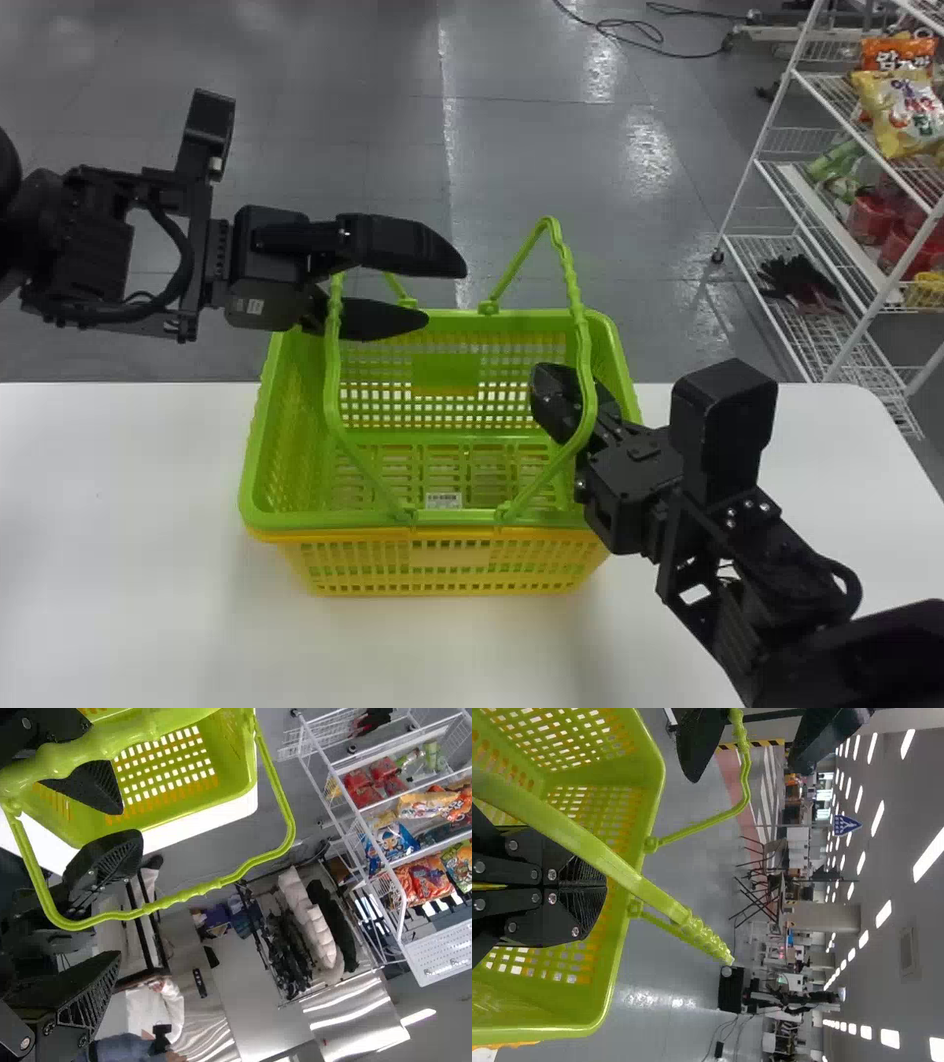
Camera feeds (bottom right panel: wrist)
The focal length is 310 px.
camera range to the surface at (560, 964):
0.343 meters.
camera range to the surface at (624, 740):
0.389 meters.
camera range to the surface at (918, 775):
4.611 meters.
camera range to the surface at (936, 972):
3.794 meters.
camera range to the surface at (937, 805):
4.021 meters.
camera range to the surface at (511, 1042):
0.231 meters.
